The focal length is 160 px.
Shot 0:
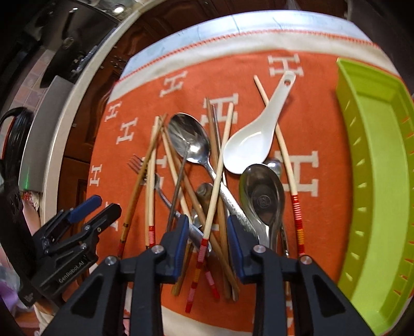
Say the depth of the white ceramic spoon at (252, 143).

Somewhere near 14.7 centimetres.

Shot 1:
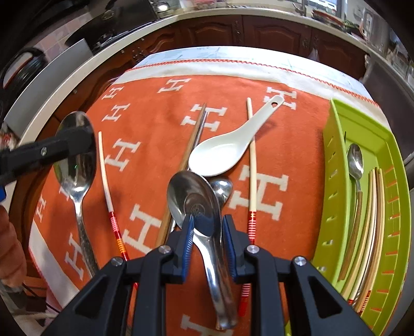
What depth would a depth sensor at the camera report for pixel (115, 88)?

I'd estimate 28.8 centimetres.

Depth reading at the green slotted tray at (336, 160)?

10.5 centimetres, roughly.

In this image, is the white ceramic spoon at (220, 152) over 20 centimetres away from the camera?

no

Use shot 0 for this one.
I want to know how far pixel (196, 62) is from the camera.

Its depth is about 21.3 centimetres.

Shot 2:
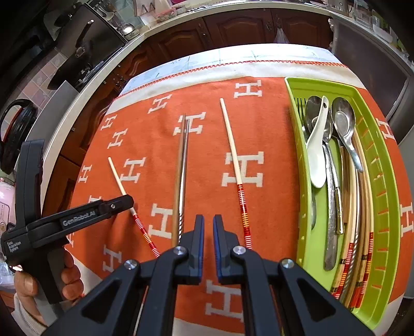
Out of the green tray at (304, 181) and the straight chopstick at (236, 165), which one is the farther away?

I'd go with the straight chopstick.

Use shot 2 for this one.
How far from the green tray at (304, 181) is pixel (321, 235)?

Roughly 6.4 centimetres in a straight line.

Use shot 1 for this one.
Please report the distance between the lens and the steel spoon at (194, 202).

Estimated at 12.7 centimetres.

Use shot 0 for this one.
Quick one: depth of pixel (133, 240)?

It's about 20.0 centimetres away.

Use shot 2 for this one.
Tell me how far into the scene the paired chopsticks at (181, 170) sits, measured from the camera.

20.2 centimetres.

